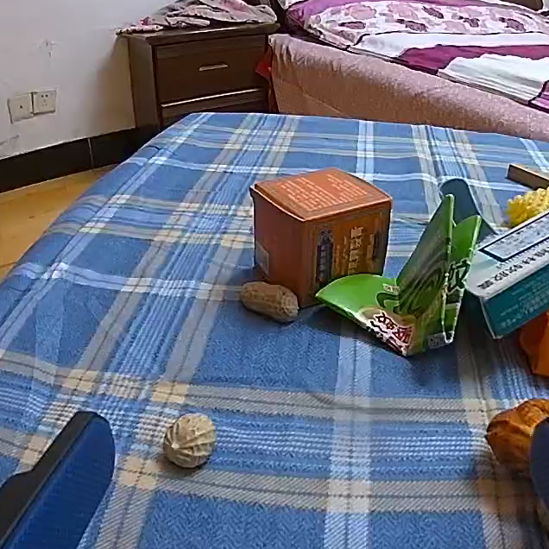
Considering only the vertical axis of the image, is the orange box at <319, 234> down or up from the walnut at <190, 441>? Up.
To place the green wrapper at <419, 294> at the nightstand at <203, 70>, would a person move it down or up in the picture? Up.
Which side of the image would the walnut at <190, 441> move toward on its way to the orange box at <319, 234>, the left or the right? Right.
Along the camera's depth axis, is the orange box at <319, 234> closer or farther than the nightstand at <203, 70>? Closer.
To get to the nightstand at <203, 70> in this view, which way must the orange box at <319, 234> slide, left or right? Left.
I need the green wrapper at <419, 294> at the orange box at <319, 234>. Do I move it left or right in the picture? Left.
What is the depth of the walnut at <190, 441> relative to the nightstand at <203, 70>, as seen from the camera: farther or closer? Closer.
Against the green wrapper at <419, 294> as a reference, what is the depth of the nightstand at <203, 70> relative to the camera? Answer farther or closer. Farther.
